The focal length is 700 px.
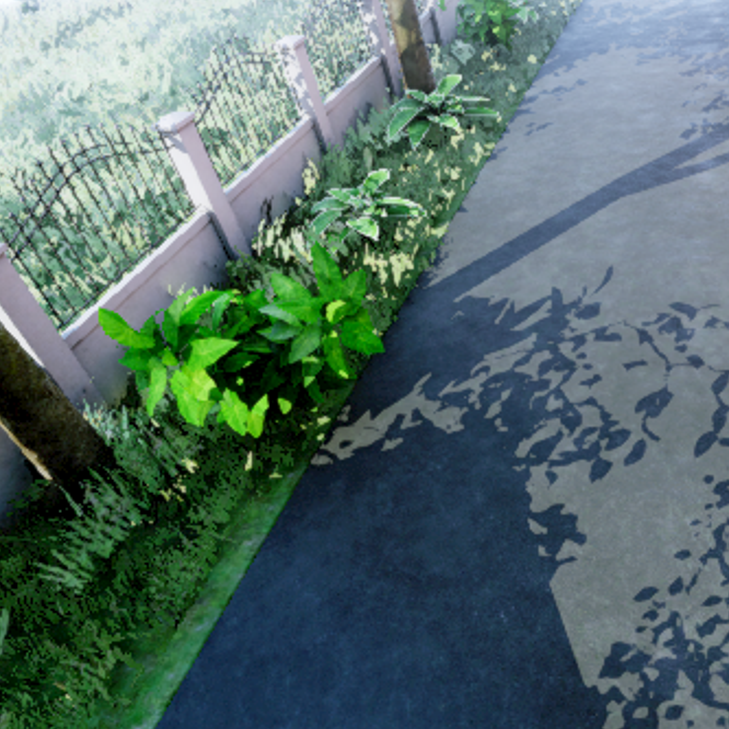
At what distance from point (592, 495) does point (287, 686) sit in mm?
2984

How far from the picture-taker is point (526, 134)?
501 inches

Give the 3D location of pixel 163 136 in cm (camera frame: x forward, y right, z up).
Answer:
(990, -263, 312)

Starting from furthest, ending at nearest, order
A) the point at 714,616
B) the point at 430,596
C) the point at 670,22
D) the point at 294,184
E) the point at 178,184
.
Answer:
the point at 670,22 > the point at 178,184 > the point at 294,184 > the point at 430,596 > the point at 714,616

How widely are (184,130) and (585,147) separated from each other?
21.6 ft

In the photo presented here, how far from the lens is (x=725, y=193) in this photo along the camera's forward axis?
940 cm

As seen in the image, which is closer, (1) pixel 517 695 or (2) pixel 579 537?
(1) pixel 517 695

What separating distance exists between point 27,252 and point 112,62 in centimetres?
1167

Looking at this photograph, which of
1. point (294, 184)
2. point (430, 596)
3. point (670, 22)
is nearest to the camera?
point (430, 596)

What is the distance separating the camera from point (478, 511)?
261 inches

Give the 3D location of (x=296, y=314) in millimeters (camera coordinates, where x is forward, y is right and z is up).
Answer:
(6195, -533, 455)

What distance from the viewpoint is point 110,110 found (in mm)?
18774

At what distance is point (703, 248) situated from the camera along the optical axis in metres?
8.58

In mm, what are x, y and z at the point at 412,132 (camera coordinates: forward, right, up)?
(12911, 947, 4391)

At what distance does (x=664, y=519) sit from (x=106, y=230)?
10782 mm

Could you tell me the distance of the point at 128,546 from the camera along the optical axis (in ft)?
24.9

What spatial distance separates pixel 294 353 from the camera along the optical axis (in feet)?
21.2

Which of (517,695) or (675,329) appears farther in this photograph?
(675,329)

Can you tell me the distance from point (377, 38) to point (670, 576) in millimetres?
12649

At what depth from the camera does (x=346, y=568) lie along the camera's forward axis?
663cm

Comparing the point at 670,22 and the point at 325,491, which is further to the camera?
the point at 670,22

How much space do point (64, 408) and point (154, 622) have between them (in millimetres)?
2289

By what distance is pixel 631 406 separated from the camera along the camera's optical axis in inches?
275
